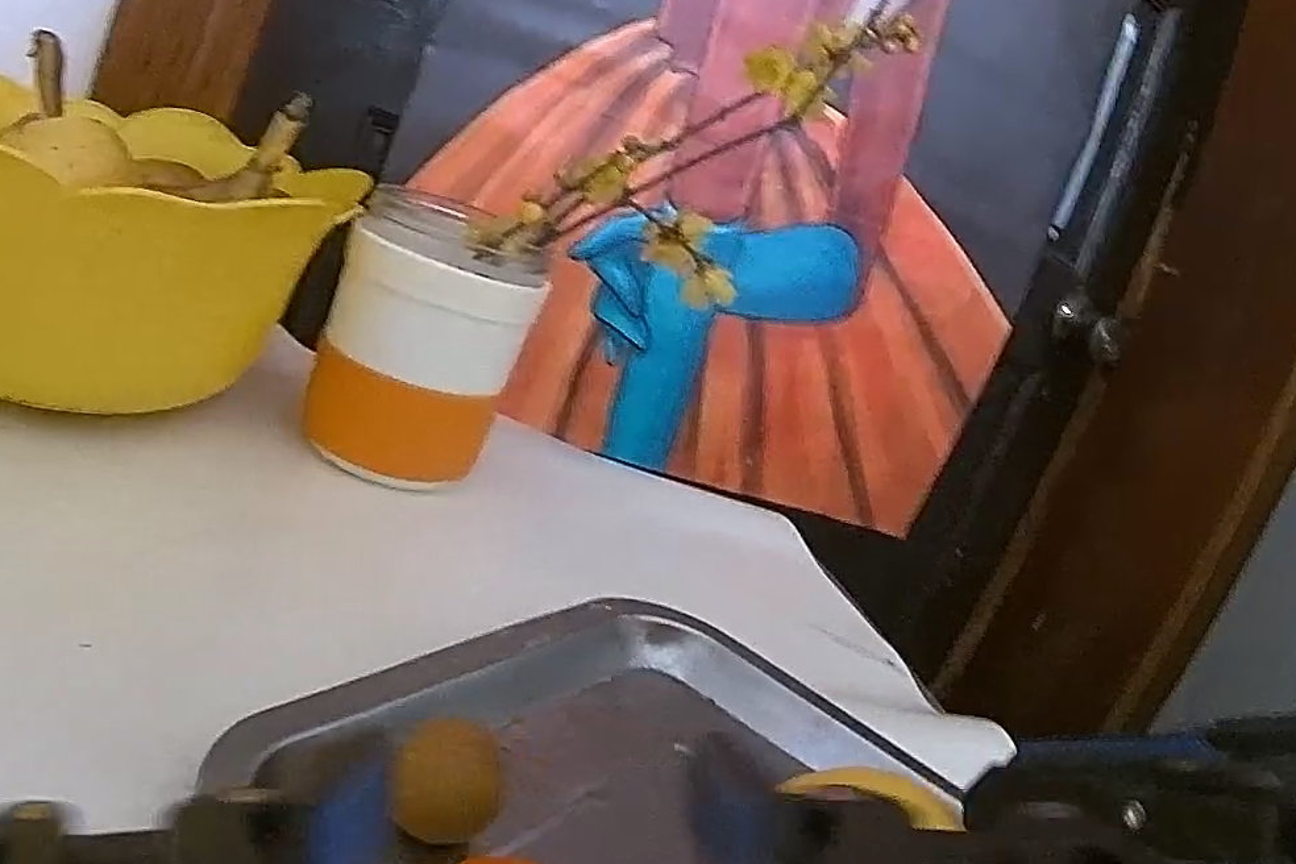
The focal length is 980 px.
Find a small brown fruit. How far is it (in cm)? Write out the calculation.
Pixel: (447, 777)
Opposite edges: (446, 718), (446, 848)
Span in the image = 848 - 718 = 130 px
Real span: about 2.9 cm
Distance = focal length * real span / span in the image = 980 * 2.9 / 130 = 21.9 cm
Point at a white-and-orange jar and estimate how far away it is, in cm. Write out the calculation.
Pixel: (422, 353)
Opposite edges: (361, 477), (468, 210)
Span in the image = sqrt((468 - 361)^2 + (477 - 210)^2) = 288 px
Real span: about 11.0 cm
Distance = focal length * real span / span in the image = 980 * 11.0 / 288 = 37.4 cm
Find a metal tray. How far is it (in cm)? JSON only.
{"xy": [664, 656], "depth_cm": 31.8}
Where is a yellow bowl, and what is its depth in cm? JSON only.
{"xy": [71, 274], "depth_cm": 27.1}
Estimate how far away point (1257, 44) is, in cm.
69.3
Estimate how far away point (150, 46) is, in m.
0.407
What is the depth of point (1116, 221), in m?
0.828
